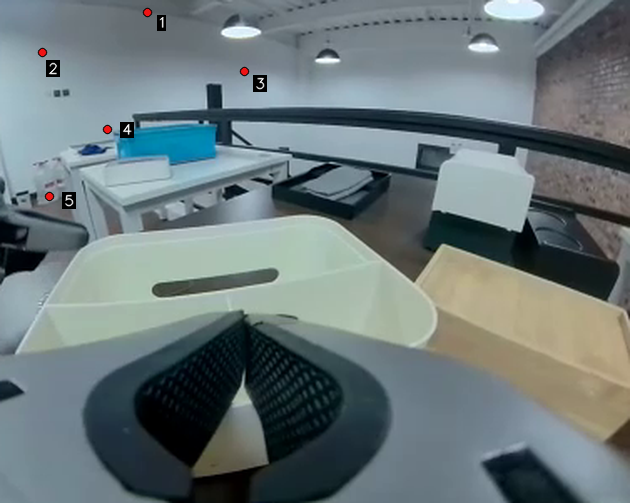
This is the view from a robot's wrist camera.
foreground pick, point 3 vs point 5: point 5
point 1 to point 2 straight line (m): 1.86
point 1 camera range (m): 2.27
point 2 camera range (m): 1.41
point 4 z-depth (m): 2.76
